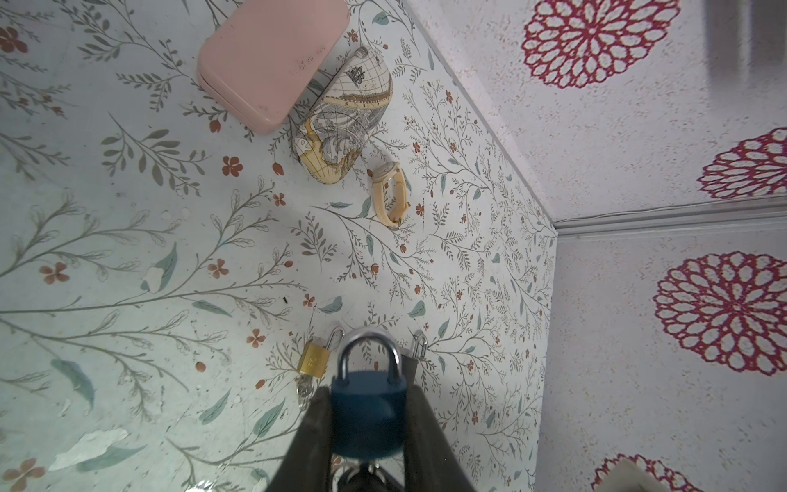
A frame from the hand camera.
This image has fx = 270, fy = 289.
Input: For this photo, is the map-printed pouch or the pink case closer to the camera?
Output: the pink case
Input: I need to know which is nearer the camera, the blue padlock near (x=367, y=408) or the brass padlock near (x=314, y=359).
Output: the blue padlock
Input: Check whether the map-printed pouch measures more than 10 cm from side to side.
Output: no
